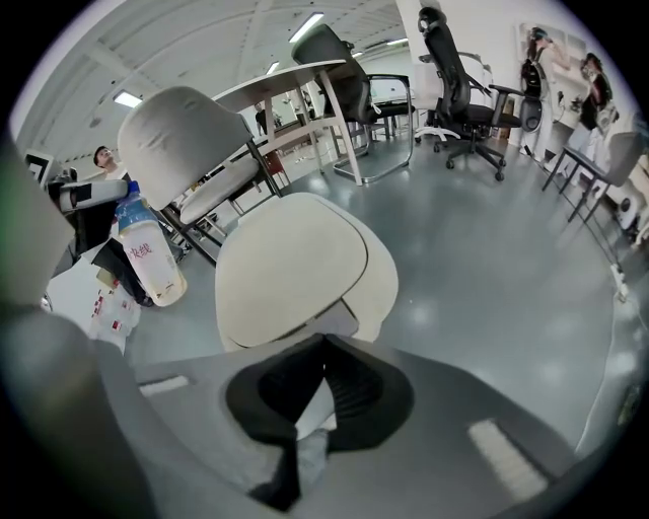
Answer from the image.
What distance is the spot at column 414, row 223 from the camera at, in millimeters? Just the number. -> 671
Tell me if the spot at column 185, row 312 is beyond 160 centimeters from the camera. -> no
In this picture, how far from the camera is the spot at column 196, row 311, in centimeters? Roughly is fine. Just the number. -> 76
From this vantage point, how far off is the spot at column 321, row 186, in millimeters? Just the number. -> 1162
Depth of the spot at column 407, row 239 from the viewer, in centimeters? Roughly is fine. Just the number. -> 63
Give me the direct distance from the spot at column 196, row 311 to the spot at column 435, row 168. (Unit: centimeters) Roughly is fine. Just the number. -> 192
